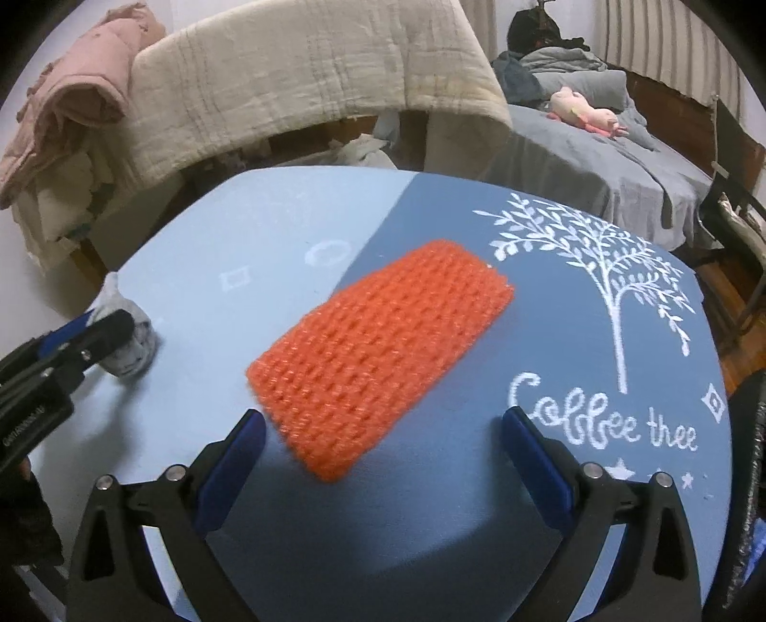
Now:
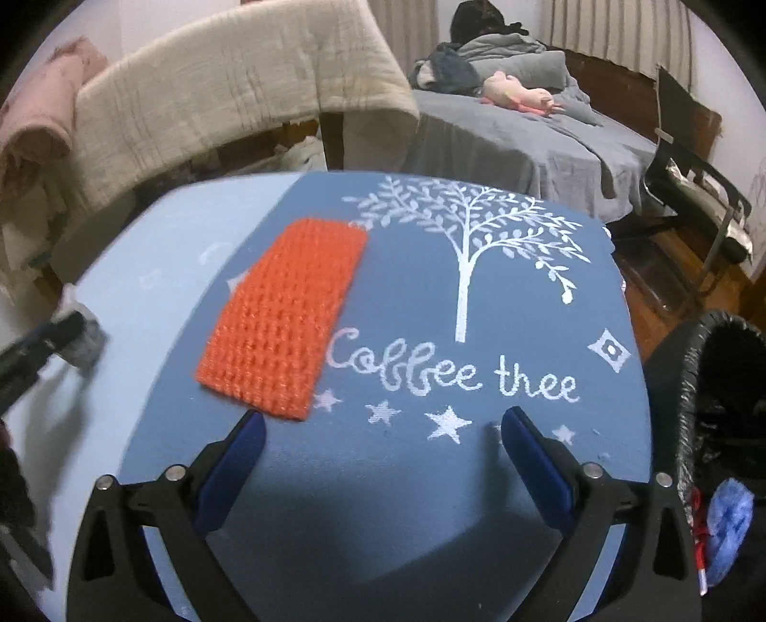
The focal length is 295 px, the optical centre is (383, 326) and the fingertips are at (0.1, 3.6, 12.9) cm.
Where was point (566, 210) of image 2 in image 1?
[665, 253]
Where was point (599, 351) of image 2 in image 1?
[708, 404]
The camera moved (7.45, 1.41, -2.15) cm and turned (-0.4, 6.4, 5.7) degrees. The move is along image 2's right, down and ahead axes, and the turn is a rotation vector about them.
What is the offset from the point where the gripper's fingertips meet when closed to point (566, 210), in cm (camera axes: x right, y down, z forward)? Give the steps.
Same point in image 1: (665, 253)
Lens distortion: too large to triangulate
Depth ≈ 23.1 cm
Right of the camera ≈ 17.9 cm
Down from the camera ≈ -11.3 cm
Offset = (right, down, depth) - fingertips = (17.9, -11.3, 23.1) - (0.1, 3.6, 12.9) = (17.8, -14.9, 10.2) cm
Between the fingers? no
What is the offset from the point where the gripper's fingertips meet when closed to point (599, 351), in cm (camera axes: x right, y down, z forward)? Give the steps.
Same point in image 1: (708, 404)
Lens distortion: too large to triangulate
Depth ≈ 13.7 cm
Right of the camera ≈ 12.6 cm
Down from the camera ≈ 1.5 cm
Offset = (right, down, depth) - fingertips = (12.6, 1.5, 13.7) - (0.1, 3.6, 12.9) = (12.5, -2.1, 0.8) cm
Between the fingers? no
